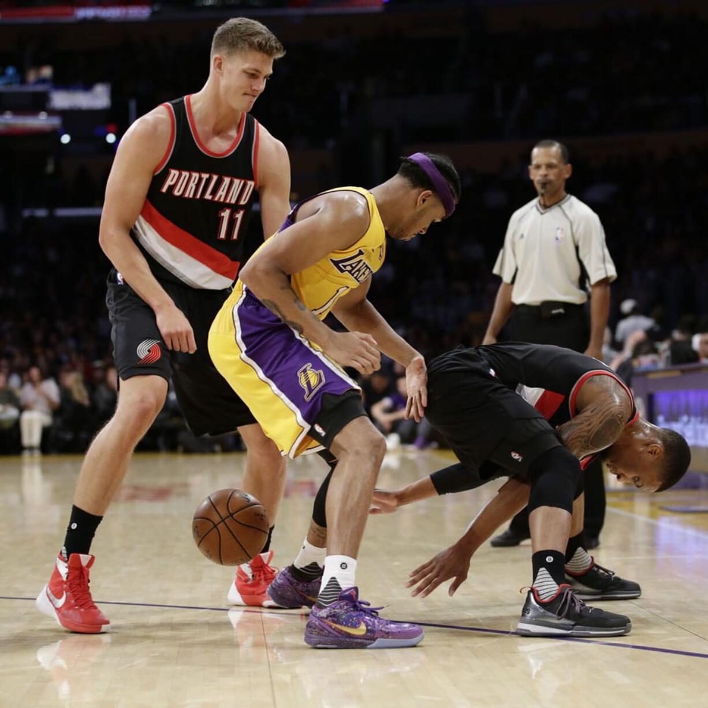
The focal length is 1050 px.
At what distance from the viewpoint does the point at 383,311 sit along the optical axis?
66.5 ft

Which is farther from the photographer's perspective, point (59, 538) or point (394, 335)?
point (59, 538)

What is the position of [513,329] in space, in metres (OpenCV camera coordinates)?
(0.92, -0.14, 6.09)

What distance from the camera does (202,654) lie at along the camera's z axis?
3.36m

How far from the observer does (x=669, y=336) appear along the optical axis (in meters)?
15.0

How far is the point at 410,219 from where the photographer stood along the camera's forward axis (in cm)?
373

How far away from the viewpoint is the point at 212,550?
159 inches

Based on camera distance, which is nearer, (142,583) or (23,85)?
(142,583)

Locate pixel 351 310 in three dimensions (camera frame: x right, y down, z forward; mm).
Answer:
(-8, -169, 4133)

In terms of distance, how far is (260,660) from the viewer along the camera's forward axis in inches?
128

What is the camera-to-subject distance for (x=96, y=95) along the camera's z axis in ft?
78.4

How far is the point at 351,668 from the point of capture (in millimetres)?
3125

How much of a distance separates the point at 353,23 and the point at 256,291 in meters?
24.3

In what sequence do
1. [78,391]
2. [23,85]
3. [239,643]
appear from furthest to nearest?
[23,85] > [78,391] > [239,643]

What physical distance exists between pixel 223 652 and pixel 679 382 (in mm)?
6042

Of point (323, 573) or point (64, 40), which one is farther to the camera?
point (64, 40)

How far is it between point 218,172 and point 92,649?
1849 mm

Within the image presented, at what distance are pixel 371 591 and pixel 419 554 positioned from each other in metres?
1.12

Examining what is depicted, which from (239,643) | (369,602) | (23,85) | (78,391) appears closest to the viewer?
(239,643)

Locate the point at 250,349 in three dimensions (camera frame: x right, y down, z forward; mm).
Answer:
(-366, -17, 3736)

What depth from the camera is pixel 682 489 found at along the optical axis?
9.27 m

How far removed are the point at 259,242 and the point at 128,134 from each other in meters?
20.6

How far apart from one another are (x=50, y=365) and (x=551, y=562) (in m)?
16.3
